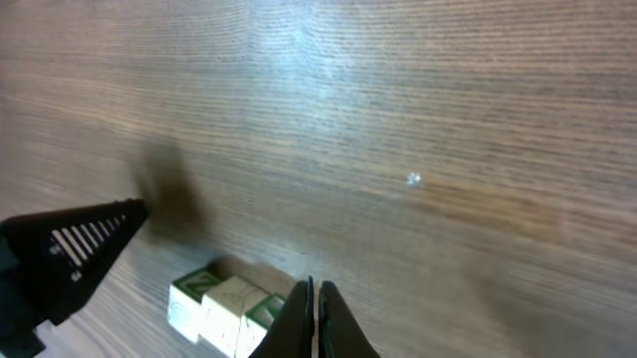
* **camera depth of the spot at [309, 205]:** 18.2cm
* **the spot at [483, 203] range from camera:** 13.8cm
* **depth separation the spot at [279, 216] to the spot at [130, 311]:** 10.1cm
